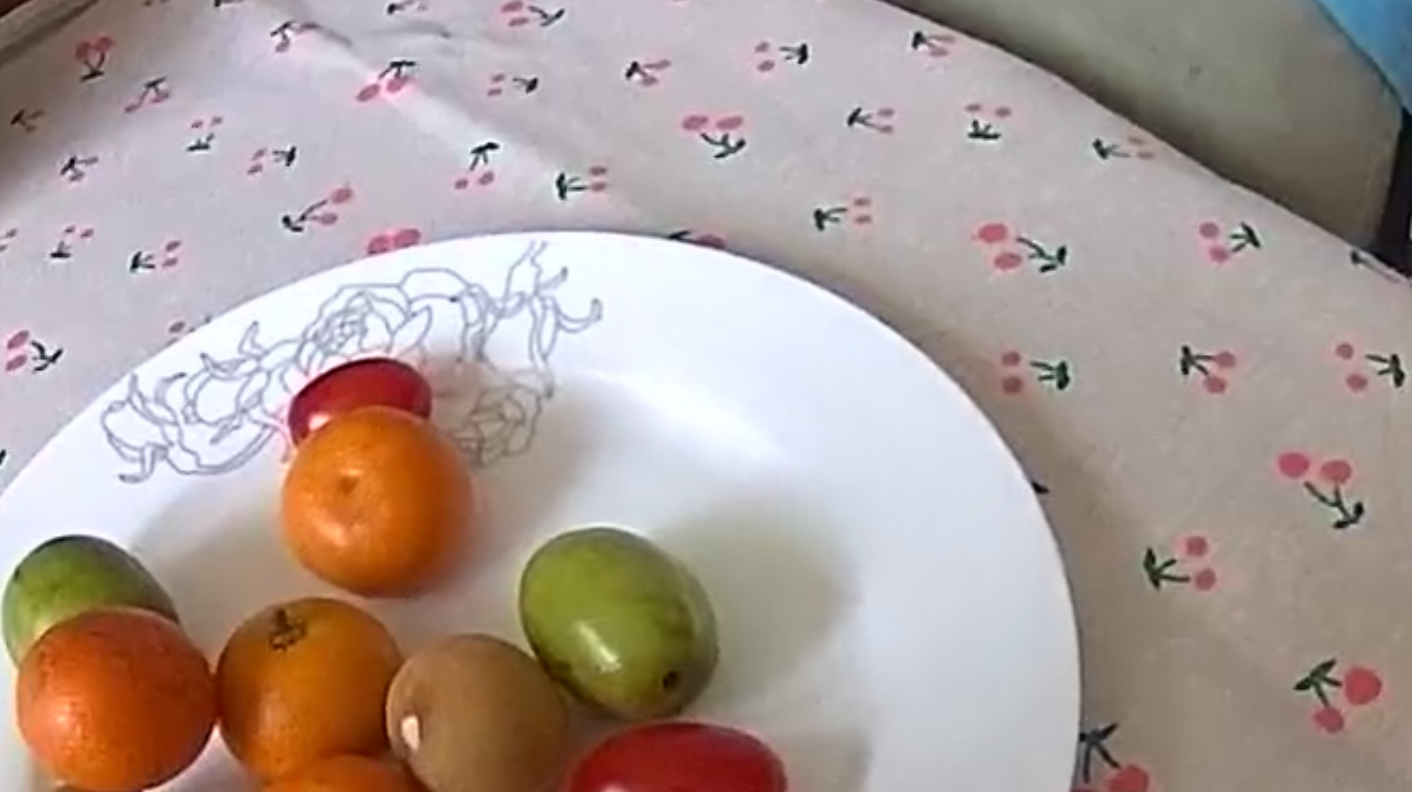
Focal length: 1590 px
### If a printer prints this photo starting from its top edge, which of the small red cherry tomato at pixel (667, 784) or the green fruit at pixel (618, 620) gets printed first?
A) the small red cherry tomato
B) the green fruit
B

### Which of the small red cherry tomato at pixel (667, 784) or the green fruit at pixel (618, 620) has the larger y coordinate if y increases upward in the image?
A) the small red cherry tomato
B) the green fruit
B

